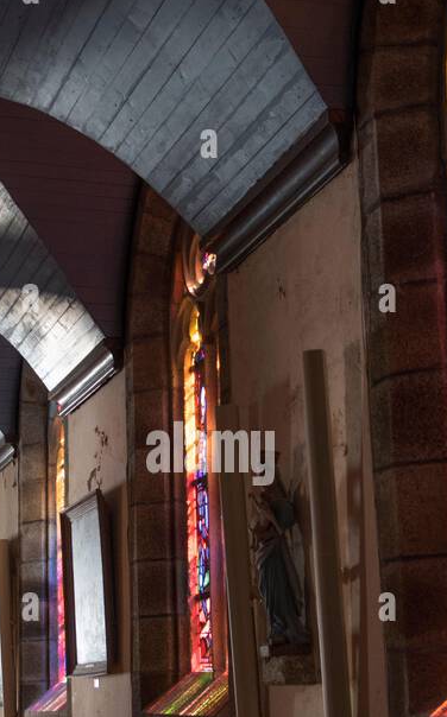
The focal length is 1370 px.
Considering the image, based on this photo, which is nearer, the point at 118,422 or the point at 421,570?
the point at 421,570

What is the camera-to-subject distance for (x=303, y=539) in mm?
6003

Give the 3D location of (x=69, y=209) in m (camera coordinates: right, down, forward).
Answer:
(-0.99, -0.95, 8.95)

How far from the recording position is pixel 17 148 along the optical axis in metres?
8.64

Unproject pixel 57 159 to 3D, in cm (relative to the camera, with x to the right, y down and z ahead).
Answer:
(-103, -123, 871)

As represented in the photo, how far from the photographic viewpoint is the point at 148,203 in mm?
8923

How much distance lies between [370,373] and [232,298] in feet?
6.18

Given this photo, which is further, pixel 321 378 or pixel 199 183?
pixel 199 183

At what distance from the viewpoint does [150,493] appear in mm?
8797

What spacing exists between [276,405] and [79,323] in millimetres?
3348

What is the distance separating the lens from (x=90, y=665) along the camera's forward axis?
9491 millimetres

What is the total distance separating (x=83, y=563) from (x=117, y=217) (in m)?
2.47

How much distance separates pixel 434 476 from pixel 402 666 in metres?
0.74

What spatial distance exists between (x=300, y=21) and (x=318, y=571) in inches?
90.2

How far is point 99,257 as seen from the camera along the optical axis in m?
9.10

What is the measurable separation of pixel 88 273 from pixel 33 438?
143 inches

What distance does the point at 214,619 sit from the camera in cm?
788

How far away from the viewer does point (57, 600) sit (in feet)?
39.3

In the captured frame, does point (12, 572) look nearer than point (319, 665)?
No

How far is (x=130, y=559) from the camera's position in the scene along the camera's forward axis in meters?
8.83

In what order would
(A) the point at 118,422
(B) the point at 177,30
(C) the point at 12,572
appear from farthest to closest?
(C) the point at 12,572 → (A) the point at 118,422 → (B) the point at 177,30

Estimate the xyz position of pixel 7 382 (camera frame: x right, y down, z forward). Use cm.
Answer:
(-196, 22, 1248)

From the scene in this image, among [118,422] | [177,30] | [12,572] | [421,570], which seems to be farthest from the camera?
[12,572]
